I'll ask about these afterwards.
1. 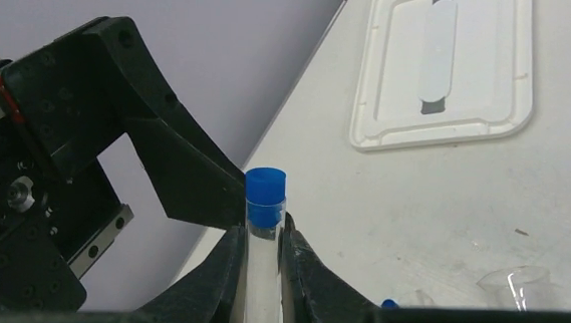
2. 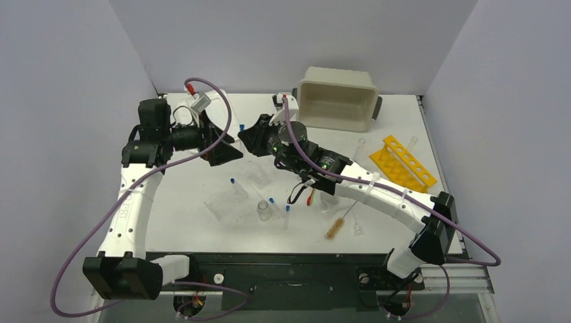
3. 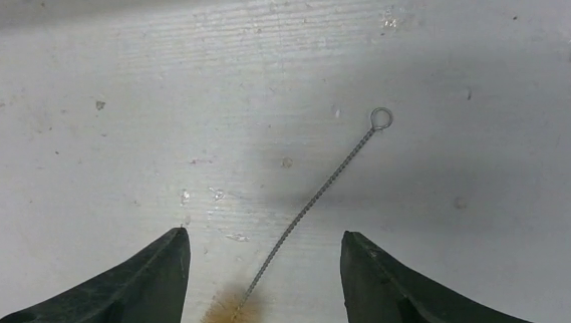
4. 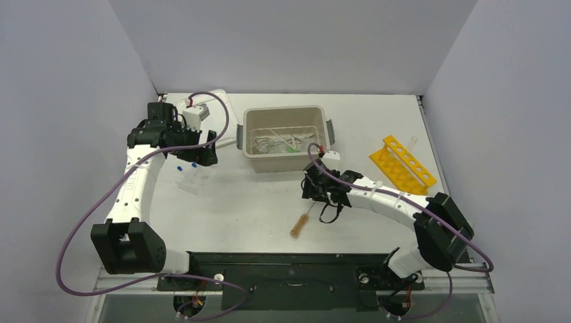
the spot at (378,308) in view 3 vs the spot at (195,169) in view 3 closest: The spot at (378,308) in view 3
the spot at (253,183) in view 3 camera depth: 0.205m
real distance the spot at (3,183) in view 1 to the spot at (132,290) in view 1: 0.555m
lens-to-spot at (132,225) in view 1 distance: 0.639m
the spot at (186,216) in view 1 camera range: 0.221m
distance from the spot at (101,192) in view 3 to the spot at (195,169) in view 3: 0.054m
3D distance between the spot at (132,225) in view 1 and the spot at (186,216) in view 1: 0.459m
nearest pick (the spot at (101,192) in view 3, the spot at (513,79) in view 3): The spot at (513,79) in view 3
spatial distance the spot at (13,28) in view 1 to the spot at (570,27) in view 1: 0.619m
